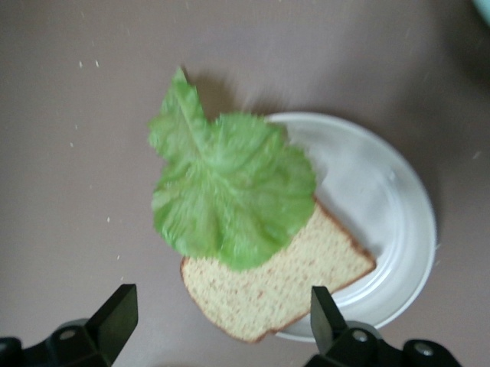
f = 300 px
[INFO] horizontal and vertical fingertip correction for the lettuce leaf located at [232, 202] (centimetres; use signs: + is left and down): (0.0, -3.8)
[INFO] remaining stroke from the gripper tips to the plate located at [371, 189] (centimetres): 6.6
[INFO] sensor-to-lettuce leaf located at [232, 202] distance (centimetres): 23.0
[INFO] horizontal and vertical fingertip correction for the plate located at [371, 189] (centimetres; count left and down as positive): (-10.6, -4.9)
